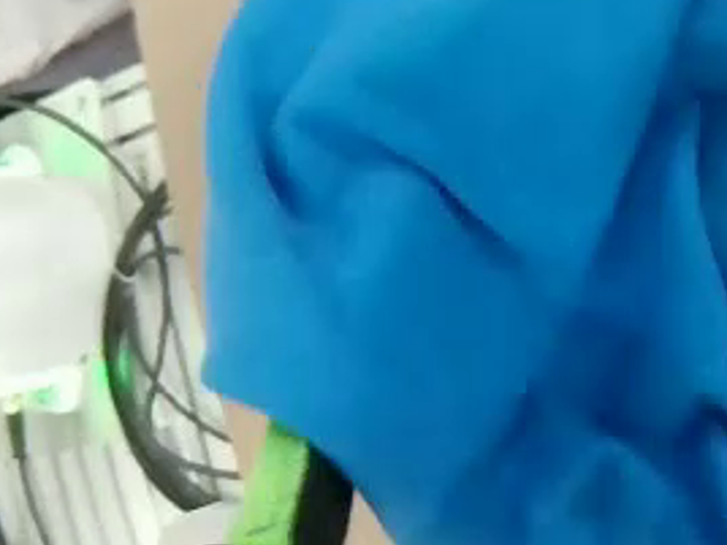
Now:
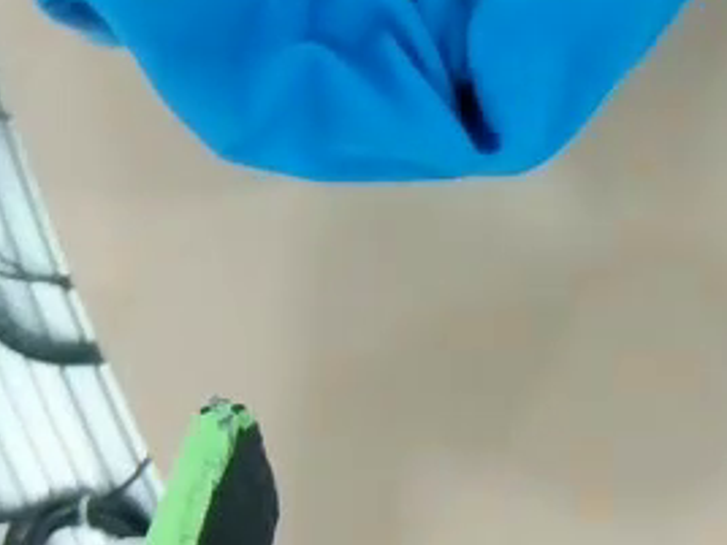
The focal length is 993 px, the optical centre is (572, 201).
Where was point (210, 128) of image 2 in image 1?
out of view
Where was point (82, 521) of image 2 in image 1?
out of view
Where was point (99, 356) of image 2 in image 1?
hidden
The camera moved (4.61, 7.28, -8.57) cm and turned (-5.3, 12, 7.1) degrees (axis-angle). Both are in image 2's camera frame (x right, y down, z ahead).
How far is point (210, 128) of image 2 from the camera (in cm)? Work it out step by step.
In image 1: out of view, so can't triangulate
Depth by eye ≈ 25.5 cm
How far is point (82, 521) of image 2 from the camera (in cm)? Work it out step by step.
In image 1: out of view, so can't triangulate
Depth by eye ≈ 62.7 cm
